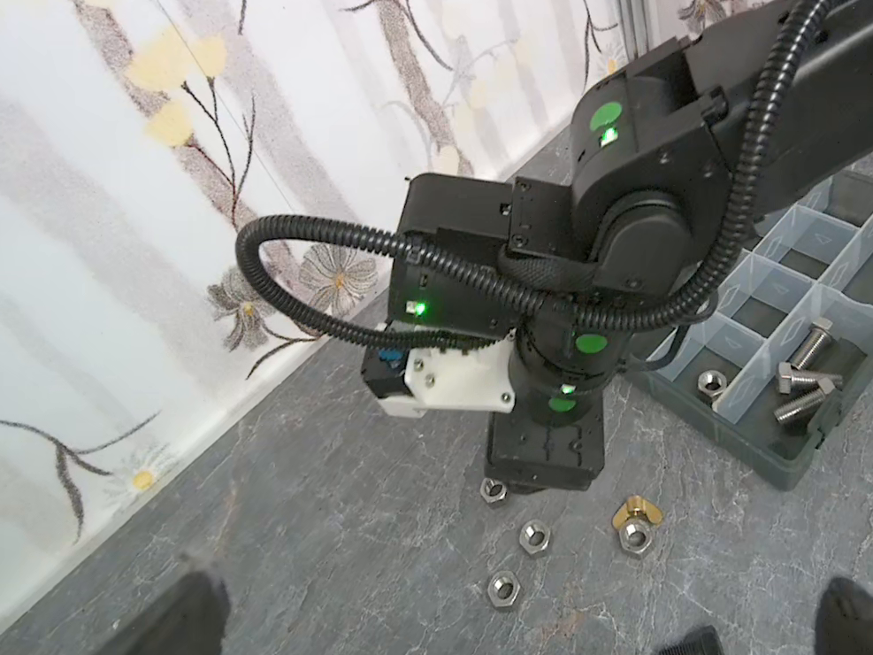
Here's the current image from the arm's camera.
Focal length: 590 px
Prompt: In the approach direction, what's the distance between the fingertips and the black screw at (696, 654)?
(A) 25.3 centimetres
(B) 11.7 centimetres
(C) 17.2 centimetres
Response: (C) 17.2 centimetres

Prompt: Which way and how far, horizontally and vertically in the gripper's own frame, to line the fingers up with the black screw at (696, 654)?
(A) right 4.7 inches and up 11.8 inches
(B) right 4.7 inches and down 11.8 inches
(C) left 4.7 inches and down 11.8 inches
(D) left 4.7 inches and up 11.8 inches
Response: (B) right 4.7 inches and down 11.8 inches

